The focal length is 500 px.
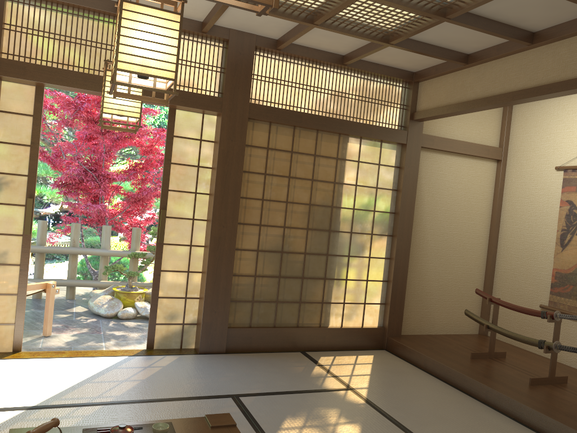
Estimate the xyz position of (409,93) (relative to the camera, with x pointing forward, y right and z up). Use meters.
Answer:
(5.39, 1.30, 1.32)

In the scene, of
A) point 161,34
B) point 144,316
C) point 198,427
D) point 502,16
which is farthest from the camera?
point 144,316

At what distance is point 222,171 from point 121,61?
2.84 meters

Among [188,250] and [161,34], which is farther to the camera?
[188,250]

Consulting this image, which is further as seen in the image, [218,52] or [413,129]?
[413,129]

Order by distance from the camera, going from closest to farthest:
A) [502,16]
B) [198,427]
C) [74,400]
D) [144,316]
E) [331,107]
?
[198,427], [74,400], [502,16], [331,107], [144,316]

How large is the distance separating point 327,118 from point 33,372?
3.38 m

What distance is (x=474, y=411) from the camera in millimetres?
3860

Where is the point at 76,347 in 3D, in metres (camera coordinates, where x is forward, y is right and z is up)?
(4.79, -2.03, -1.25)

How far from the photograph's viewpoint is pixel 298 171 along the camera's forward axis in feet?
16.4

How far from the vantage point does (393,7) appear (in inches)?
143

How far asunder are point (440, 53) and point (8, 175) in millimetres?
3855

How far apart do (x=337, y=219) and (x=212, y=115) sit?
163 cm

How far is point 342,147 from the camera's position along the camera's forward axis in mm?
5163

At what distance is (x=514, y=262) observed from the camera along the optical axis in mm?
5688

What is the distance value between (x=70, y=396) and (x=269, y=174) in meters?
2.55

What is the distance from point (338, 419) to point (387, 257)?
232 centimetres

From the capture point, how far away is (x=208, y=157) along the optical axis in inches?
187

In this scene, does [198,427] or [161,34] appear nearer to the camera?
[161,34]

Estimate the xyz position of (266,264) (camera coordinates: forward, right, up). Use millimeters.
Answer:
(4922, -214, -475)

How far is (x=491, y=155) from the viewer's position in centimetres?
583

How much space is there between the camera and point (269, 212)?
4.90 meters

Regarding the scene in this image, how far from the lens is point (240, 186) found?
4673 millimetres
